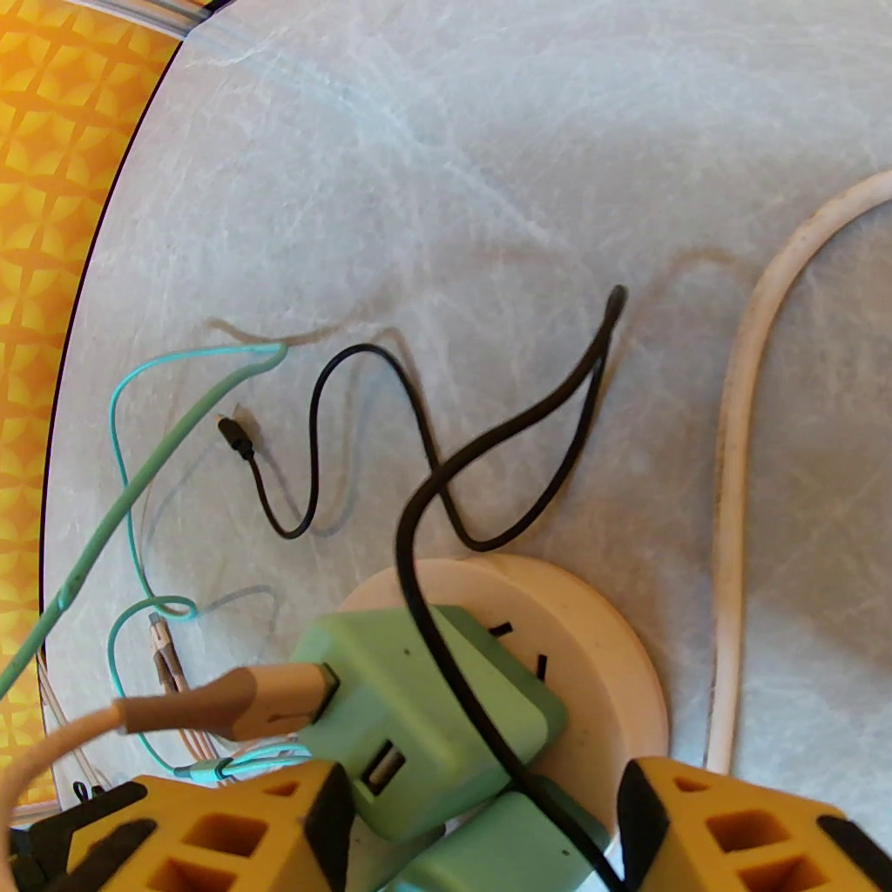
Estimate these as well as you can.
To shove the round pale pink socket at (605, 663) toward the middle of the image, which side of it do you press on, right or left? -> Right.
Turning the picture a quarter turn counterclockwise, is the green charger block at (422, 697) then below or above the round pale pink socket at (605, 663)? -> Below.
